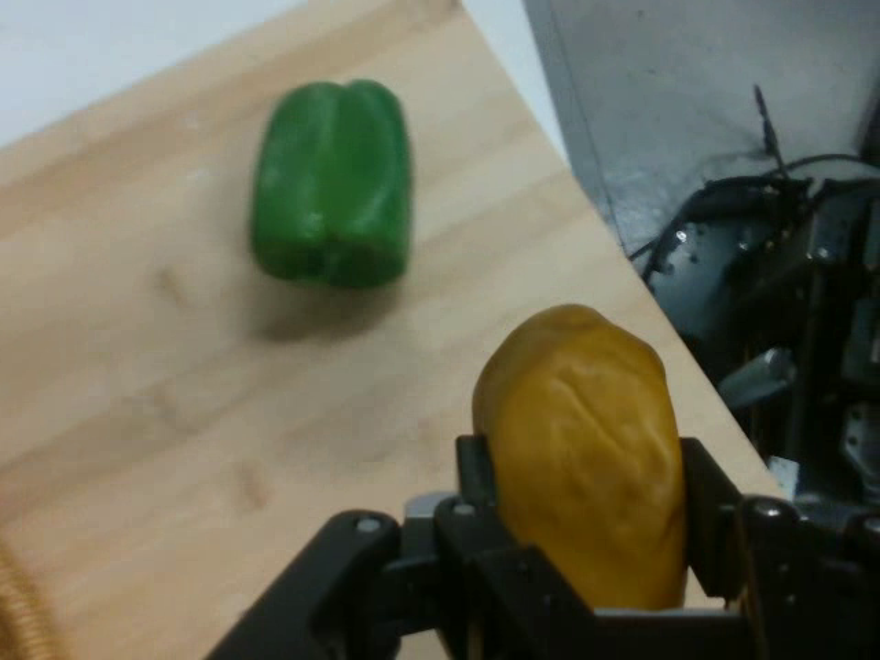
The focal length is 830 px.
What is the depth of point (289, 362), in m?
0.378
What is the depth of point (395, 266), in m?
0.357
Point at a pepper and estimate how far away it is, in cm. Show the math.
Pixel: (332, 212)
Edge pixels: (329, 283), (335, 84)
Apparent size = √((335 - 329)² + (283 - 84)²) = 199 px
Physical size ≈ 8.5 cm
Depth = focal length · physical size / apparent size = 830 · 8.5 / 199 = 35.5 cm
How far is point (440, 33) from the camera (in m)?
0.427
